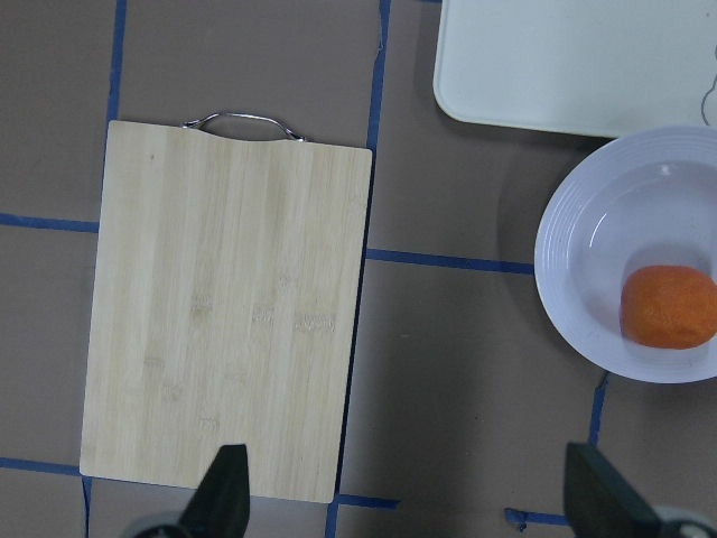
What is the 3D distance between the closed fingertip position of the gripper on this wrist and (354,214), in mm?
326

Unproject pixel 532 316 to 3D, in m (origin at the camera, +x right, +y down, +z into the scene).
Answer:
(0.160, 0.046, 0.491)

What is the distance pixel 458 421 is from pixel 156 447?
0.283 metres

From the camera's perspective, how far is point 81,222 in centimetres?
48.0

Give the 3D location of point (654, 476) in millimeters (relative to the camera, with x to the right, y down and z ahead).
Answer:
(282, 202, 500)

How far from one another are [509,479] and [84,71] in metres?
0.552

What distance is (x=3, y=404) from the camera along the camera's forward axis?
490mm

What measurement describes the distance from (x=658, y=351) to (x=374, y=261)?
0.882 ft

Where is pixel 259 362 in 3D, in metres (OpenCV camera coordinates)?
(-0.095, 0.086, 0.474)

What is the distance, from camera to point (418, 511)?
1.641 feet

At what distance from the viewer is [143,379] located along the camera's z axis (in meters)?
0.474

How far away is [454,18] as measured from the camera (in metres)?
0.468

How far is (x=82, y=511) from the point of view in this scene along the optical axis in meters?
0.498

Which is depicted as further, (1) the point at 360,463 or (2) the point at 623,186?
(1) the point at 360,463

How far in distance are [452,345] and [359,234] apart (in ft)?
0.451

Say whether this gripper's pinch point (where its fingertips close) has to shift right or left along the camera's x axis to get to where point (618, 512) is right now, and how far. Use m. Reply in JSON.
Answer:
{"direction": "right", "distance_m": 0.045}

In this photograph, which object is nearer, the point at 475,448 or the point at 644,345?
the point at 644,345

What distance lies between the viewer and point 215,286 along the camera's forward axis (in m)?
0.469

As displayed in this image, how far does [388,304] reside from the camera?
48.7 centimetres

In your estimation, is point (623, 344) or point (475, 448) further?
point (475, 448)

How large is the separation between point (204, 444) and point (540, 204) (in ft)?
1.256

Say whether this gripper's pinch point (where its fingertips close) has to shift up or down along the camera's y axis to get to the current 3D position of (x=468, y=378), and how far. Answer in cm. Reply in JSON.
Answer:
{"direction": "down", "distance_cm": 4.6}

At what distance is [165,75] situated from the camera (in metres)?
0.474

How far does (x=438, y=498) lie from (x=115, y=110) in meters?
0.474

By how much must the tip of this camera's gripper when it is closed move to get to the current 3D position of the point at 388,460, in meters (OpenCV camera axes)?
(0.012, 0.125, 0.336)
